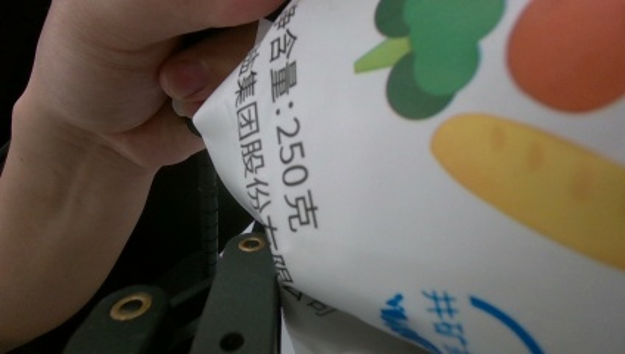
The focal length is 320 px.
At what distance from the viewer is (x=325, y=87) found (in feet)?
0.21

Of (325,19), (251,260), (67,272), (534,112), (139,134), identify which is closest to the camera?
(534,112)

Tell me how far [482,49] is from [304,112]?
0.111 ft

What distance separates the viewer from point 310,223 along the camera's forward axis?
0.07m

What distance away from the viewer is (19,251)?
155 millimetres

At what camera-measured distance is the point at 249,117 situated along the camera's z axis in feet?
0.26

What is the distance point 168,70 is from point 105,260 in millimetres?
132

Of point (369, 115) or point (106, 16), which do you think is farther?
point (106, 16)

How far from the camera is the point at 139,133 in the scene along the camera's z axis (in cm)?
13.2

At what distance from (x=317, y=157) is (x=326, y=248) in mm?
19

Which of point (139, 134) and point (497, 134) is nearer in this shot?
point (497, 134)

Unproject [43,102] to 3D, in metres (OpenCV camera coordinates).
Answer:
(-0.097, -0.027, 0.115)

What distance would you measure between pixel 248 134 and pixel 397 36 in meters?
0.04

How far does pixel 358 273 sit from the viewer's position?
0.06 metres

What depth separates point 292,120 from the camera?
69mm

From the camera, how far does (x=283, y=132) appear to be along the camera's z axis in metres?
0.07

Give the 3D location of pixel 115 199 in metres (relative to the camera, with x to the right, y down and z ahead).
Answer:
(-0.098, 0.012, 0.159)

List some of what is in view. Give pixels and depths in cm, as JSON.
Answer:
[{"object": "pouch", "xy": [441, 177], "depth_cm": 5.2}]
